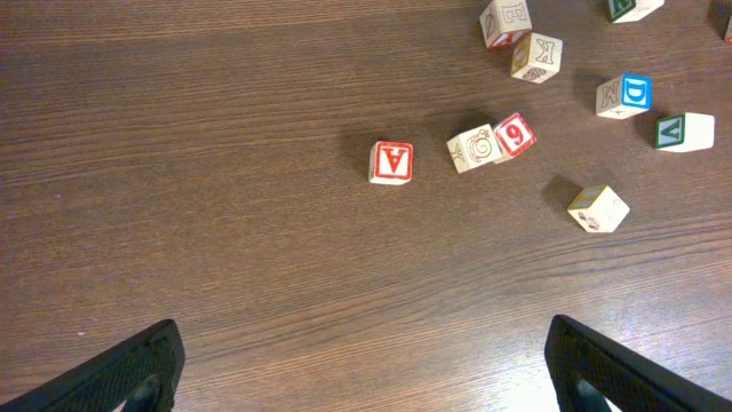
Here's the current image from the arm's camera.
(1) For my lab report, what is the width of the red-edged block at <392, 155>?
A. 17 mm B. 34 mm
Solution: B.
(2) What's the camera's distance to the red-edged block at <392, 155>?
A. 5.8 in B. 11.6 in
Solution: B.
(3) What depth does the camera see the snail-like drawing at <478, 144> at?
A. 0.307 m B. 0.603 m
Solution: A.
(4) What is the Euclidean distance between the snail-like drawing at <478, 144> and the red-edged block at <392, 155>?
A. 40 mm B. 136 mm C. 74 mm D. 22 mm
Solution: C.
